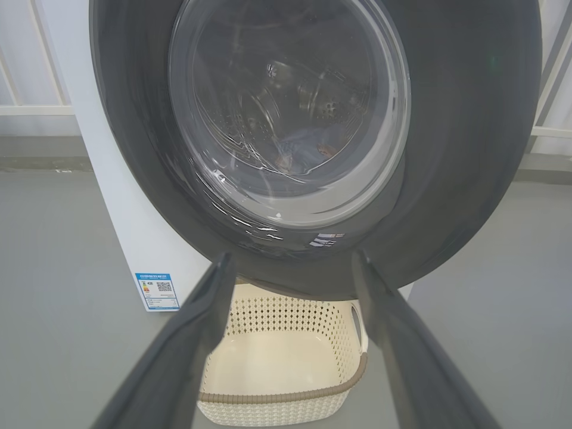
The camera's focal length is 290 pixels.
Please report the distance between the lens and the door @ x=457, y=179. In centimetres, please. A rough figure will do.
~24 centimetres
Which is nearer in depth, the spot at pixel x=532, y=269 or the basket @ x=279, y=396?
the basket @ x=279, y=396
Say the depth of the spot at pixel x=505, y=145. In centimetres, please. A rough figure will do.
~21 centimetres
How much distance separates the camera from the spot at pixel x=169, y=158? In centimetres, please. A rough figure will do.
~41 centimetres
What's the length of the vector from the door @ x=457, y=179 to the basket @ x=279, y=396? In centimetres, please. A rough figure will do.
~33 centimetres
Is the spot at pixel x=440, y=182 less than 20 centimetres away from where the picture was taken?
no
